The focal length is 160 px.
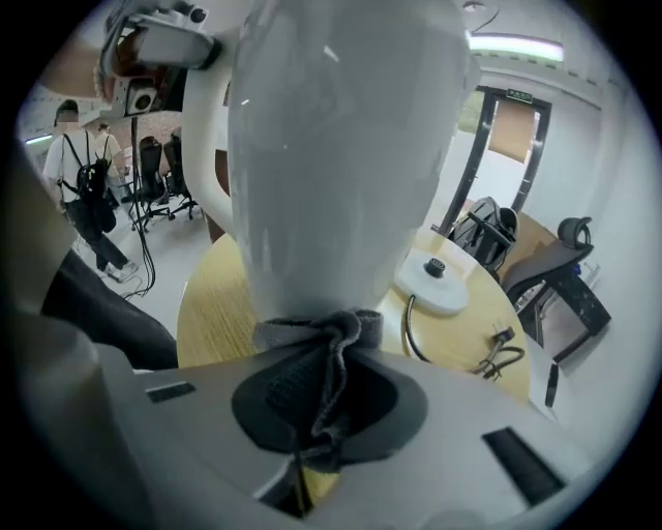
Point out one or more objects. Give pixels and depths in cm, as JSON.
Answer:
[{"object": "grey cloth", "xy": [323, 339], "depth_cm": 9.5}]

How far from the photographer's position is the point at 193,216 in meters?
1.72

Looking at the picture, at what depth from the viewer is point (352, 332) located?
92 mm

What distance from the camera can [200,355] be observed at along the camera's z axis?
0.318ft

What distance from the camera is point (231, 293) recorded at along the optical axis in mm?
153

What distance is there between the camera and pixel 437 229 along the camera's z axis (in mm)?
2277

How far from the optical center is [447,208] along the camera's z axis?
2048mm

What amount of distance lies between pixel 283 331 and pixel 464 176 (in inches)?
109.72

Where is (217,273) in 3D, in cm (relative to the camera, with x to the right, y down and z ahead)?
(-14.7, 1.6, 17.2)

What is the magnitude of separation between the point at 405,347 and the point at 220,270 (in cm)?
23.4

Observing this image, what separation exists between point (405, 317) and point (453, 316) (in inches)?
3.05

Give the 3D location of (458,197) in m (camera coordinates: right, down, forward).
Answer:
(1.859, -0.950, 1.844)

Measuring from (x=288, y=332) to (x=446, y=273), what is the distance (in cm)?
25.9

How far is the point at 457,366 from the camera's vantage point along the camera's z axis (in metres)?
0.11

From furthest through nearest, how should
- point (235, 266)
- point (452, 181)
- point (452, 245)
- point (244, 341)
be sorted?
point (452, 181) → point (452, 245) → point (235, 266) → point (244, 341)

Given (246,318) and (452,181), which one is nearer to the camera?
(246,318)

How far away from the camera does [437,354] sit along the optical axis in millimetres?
127

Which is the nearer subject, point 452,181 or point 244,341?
point 244,341
